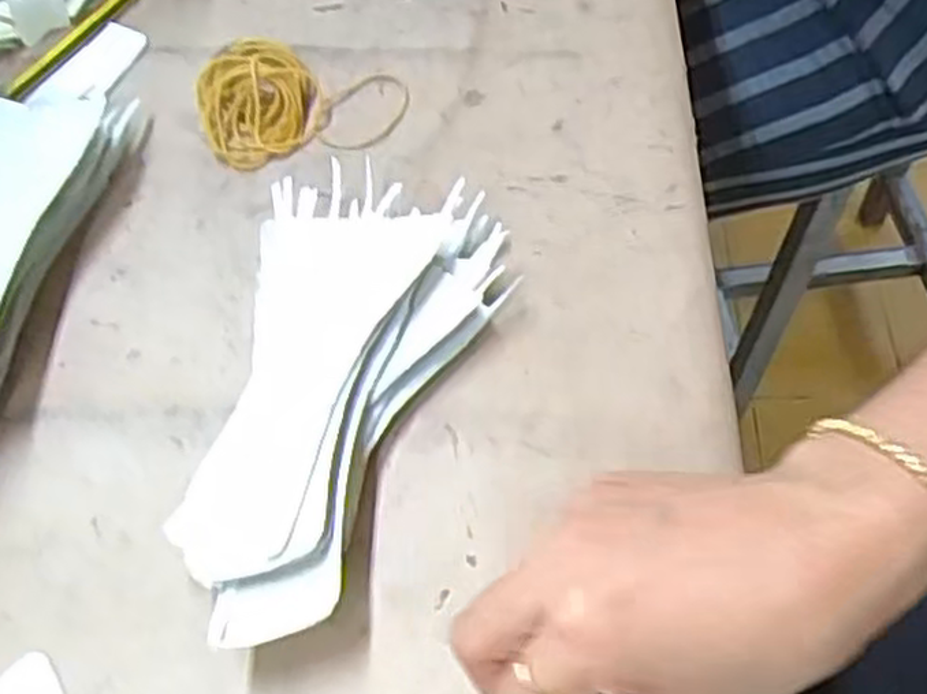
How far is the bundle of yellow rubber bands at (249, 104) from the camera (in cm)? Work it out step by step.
Opposite edges: (256, 38), (256, 169)
Physical size: about 6.4 cm
Apparent size = 169 - 38 = 131 px
Focal length: about 970 px
Depth = focal length * physical size / apparent size = 970 * 6.4 / 131 = 47.4 cm
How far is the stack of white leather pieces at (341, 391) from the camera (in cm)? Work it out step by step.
Opposite edges: (369, 159), (215, 648)
Physical size: about 19.9 cm
Apparent size = sqrt((369 - 215)^2 + (648 - 159)^2) = 513 px
Depth = focal length * physical size / apparent size = 970 * 19.9 / 513 = 37.6 cm
